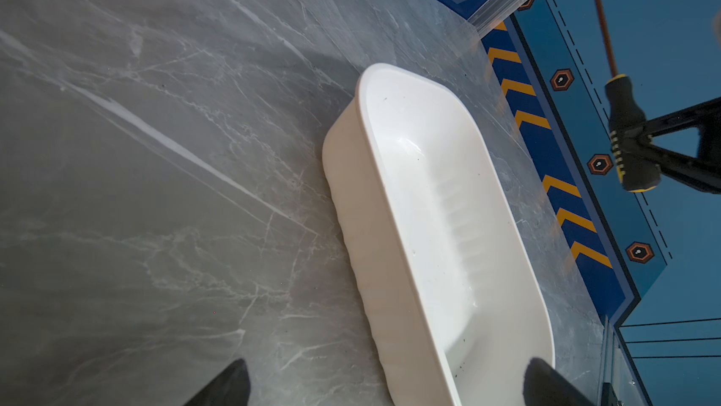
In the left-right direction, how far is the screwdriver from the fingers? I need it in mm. 221 mm right
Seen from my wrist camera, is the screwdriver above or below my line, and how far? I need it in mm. 5 mm up
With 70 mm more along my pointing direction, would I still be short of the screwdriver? yes
